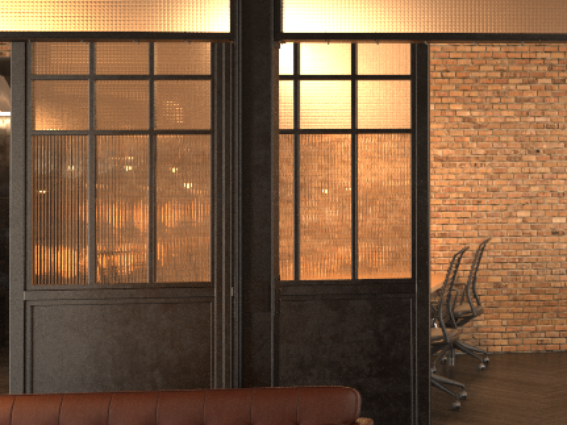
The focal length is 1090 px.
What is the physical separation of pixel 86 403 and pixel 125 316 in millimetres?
1848

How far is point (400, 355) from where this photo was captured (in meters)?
6.33

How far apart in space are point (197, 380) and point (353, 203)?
1.27m

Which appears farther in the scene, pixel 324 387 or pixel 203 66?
pixel 203 66

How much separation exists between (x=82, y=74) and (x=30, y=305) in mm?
1280

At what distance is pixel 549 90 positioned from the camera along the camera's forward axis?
9.73m

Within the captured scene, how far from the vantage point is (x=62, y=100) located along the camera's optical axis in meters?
6.80

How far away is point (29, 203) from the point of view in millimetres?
6828

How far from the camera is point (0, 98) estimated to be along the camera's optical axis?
26.2 feet

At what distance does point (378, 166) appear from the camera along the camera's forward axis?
636 cm

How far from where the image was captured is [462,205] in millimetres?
9947

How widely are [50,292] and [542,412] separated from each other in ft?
9.46

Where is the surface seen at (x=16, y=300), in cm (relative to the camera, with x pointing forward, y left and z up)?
(684, 132, -47)

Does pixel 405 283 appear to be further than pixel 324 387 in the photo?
Yes

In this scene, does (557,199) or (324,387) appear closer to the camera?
(324,387)

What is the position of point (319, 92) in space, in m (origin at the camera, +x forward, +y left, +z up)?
(6.44, -0.19, 0.66)

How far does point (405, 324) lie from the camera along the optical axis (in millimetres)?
6322

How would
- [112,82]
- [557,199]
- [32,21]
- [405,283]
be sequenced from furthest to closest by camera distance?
1. [557,199]
2. [112,82]
3. [405,283]
4. [32,21]

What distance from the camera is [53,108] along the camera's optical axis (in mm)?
6808

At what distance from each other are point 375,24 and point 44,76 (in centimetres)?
221

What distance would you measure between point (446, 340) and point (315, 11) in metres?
2.75

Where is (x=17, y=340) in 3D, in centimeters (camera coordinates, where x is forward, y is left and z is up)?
(684, 131, -68)

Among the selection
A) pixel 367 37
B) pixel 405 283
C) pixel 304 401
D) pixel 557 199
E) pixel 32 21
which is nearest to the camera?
pixel 304 401
